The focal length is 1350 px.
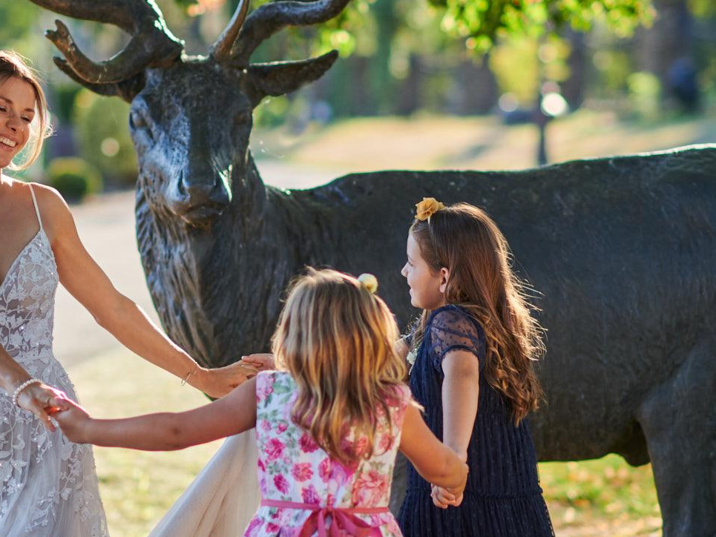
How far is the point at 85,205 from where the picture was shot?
2454 centimetres

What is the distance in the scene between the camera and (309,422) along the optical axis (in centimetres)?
300

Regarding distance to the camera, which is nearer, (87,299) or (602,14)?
(87,299)

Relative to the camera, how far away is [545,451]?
15.4 ft

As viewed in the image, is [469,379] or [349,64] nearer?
[469,379]

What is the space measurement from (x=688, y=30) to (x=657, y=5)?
88 centimetres

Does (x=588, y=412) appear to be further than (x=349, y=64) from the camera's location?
No

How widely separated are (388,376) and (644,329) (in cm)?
175

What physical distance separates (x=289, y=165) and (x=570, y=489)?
24.7 m

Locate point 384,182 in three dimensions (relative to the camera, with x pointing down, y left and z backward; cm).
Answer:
(-31, -9, -487)

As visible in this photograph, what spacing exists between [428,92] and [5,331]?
48872mm

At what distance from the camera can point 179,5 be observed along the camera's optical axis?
23.1 feet

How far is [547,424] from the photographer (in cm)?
458

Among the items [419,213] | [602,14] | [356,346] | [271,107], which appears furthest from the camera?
[271,107]

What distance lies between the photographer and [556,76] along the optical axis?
152ft

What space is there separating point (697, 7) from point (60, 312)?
18.5 meters

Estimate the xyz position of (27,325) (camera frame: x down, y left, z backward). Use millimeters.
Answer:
(156, 910, -3687)

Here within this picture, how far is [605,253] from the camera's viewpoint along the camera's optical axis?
4.64m

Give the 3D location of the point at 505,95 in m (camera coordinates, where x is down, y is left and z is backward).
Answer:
(-6.33, -5.38, -50.16)

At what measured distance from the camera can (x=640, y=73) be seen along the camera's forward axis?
125ft

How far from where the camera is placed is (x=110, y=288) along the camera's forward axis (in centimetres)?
390

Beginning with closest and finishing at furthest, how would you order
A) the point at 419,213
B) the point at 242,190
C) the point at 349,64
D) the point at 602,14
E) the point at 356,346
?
the point at 356,346, the point at 419,213, the point at 242,190, the point at 602,14, the point at 349,64

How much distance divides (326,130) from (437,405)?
40.4 metres
